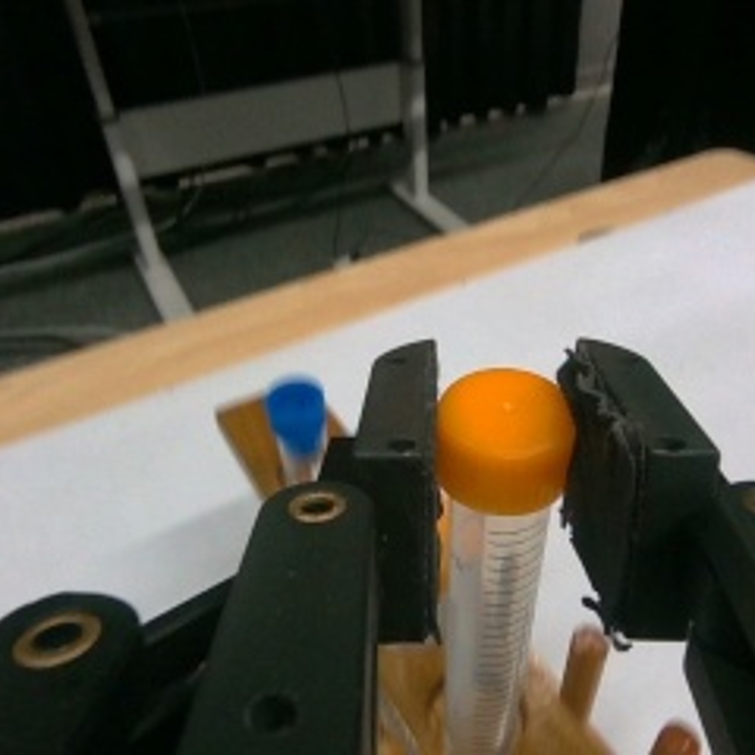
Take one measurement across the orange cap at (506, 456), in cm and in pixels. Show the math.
Actual span ≈ 1.9 cm
Edge pixels: (506, 369), (506, 514)
Span in pixels = 514 − 369 = 145 px
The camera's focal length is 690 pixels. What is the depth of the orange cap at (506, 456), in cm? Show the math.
Depth = focal length × actual span ÷ span in pixels = 690 × 1.9 ÷ 145 = 9.0 cm
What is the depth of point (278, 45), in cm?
168.1
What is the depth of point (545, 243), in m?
0.550
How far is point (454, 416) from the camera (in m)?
0.087
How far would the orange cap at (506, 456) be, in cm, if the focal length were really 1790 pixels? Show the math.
Depth = focal length × actual span ÷ span in pixels = 1790 × 1.9 ÷ 145 = 23.5 cm
